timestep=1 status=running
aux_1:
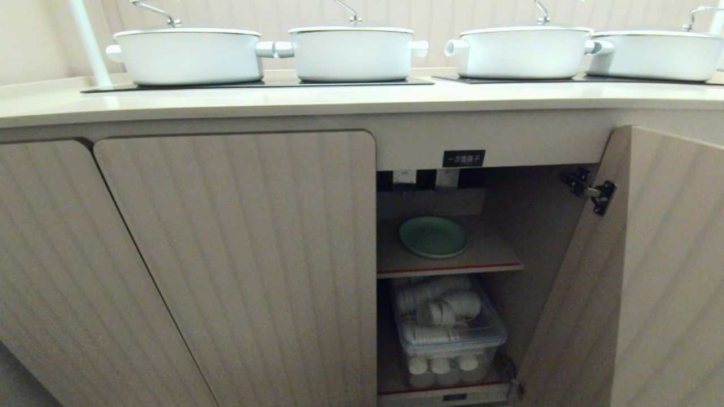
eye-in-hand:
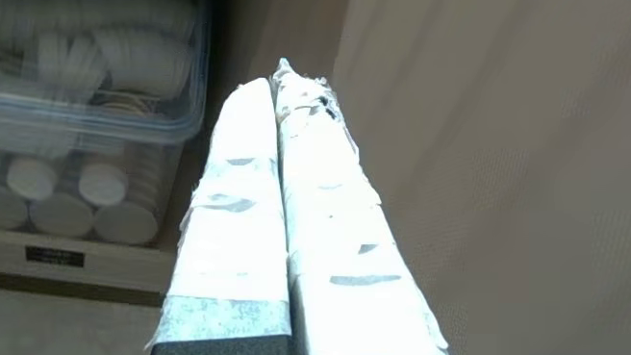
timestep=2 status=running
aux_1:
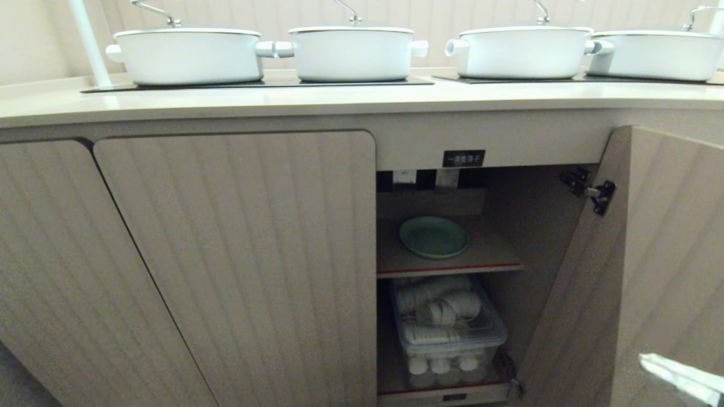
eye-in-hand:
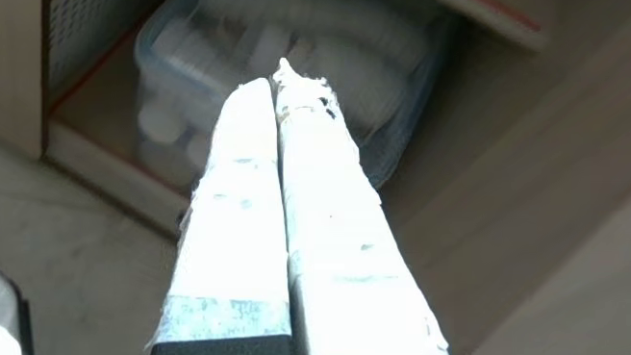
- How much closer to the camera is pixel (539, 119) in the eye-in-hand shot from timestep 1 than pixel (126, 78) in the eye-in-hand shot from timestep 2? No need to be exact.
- 63 cm
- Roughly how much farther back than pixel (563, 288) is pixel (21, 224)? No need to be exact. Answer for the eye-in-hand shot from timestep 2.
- Approximately 47 cm
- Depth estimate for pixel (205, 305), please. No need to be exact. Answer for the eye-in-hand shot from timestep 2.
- Approximately 8 cm
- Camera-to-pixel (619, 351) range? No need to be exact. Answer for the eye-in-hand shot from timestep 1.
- Approximately 17 cm
